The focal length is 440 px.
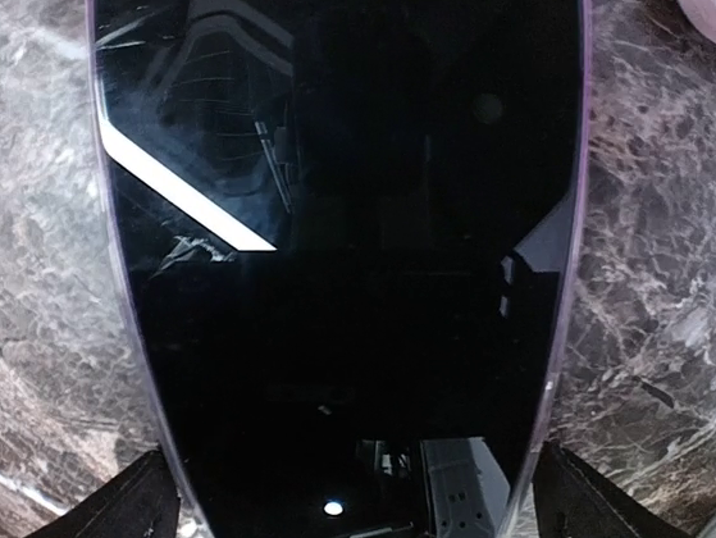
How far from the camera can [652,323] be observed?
3.27 inches

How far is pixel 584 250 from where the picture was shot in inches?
3.06

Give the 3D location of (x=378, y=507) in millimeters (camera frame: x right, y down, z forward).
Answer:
(5, 53, 87)

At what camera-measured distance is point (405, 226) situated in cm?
6.9

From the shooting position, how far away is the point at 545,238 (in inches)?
2.83

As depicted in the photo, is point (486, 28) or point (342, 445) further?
point (342, 445)

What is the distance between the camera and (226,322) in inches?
2.88

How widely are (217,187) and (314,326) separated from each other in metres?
0.03

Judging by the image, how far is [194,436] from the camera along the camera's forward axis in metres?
0.08

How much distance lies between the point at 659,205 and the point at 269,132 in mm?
76

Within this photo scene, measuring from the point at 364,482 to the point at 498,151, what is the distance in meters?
0.07

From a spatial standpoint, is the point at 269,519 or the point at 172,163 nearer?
the point at 172,163

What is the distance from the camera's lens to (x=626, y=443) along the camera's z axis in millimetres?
94

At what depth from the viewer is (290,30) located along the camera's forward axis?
5.9 centimetres

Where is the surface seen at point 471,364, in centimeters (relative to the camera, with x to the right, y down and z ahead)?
(2.1, 1.8, 7.8)

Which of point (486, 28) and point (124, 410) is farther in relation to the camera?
point (124, 410)

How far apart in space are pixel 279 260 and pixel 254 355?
0.02 m
